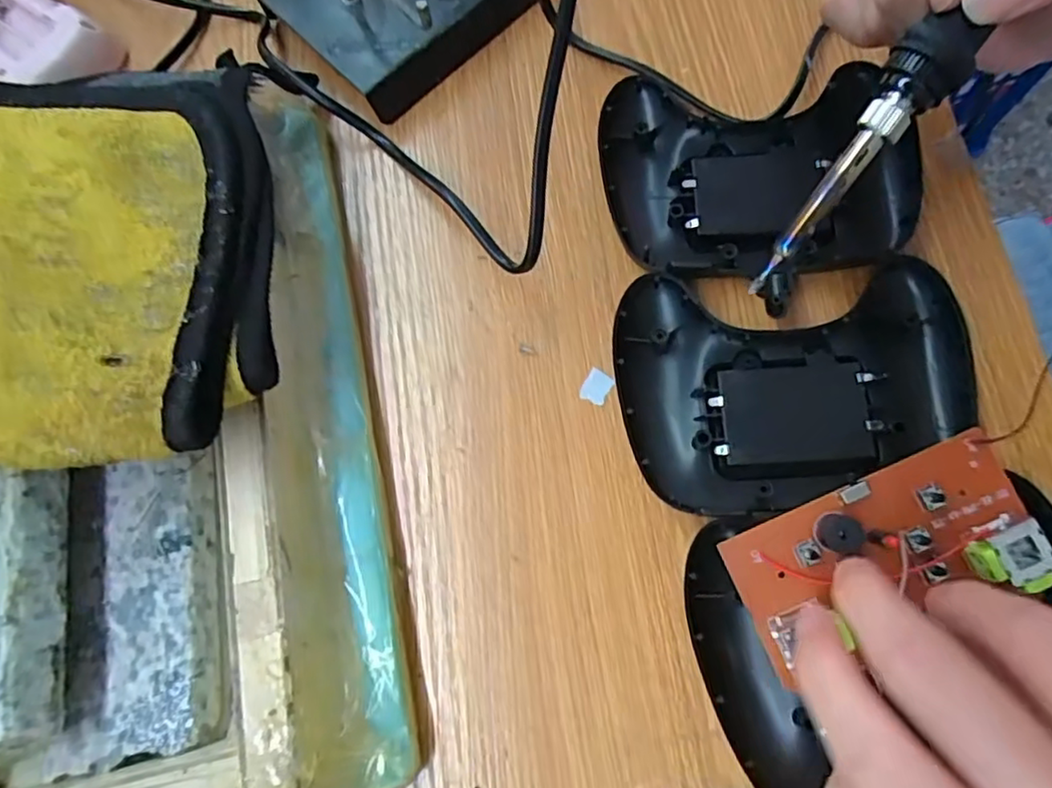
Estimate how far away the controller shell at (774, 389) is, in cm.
23.8
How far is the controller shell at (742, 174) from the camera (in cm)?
26.0
